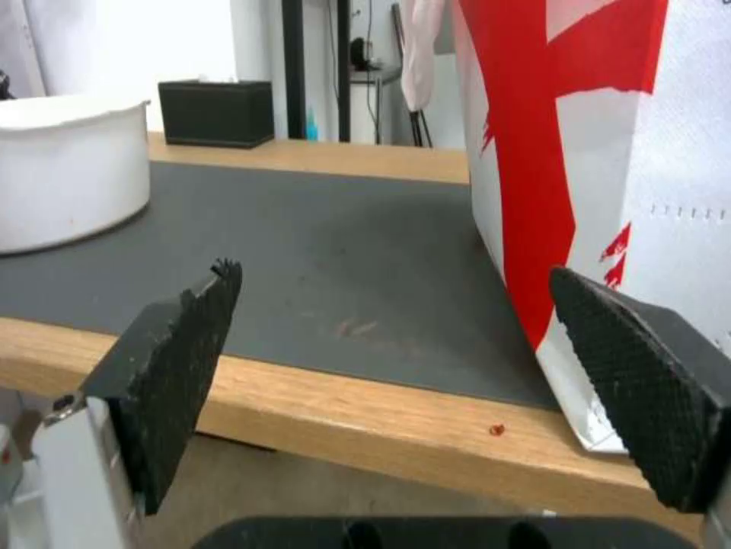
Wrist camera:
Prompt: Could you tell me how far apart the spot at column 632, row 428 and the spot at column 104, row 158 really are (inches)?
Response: 18.0 in

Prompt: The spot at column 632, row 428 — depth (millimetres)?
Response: 88 mm

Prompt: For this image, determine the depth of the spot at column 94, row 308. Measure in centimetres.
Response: 30.1 cm

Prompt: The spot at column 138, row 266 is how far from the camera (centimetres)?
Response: 35.5 cm

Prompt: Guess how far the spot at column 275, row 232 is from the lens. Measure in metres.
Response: 0.425 m

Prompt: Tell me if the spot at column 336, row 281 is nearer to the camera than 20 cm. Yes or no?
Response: No

